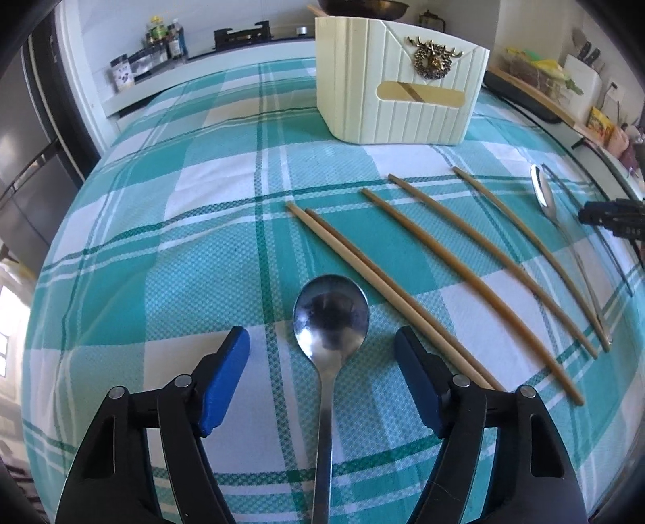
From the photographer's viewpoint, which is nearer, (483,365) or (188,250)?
(483,365)

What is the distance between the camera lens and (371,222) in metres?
0.160

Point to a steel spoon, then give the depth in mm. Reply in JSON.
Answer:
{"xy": [331, 315], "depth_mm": 109}

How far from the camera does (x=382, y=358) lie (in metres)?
0.113

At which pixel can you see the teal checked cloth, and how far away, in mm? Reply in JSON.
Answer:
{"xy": [181, 262], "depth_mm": 143}

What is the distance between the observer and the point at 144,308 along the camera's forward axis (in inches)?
4.94

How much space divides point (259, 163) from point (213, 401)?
0.186 meters

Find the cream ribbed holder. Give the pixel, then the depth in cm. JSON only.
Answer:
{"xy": [403, 100], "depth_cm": 17.7}

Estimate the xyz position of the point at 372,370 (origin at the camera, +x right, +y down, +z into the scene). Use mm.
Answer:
(25, 50, 110)

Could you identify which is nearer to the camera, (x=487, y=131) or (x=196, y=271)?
(x=196, y=271)

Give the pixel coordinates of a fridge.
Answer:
(24, 161)

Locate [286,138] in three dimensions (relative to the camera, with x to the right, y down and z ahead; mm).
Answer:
(-34, -127, 222)

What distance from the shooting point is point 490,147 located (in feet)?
0.768

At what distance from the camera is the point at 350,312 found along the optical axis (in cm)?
10.9

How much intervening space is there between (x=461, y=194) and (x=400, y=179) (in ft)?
0.180

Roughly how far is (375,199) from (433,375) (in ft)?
0.417

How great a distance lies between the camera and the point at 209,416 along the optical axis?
64mm

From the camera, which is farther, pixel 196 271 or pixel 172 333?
pixel 196 271

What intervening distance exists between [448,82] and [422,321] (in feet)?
0.687

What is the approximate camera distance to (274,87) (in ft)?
1.076

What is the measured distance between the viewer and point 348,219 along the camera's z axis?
0.161 meters
